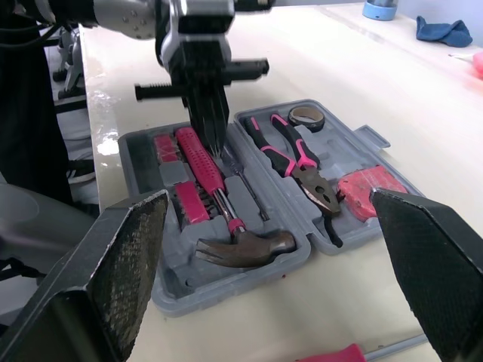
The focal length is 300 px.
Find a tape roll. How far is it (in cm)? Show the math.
Pixel: (305, 116)
Opposite edges: (290, 111), (324, 123)
Apparent size = √((324 - 290)² + (123 - 111)²) = 36 px
True size ≈ 4.3 cm
Depth = focal length · true size / apparent size = 300 · 4.3 / 36 = 35.8 cm
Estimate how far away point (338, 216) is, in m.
0.254
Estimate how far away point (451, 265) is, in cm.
6.3
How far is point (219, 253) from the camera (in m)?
0.215
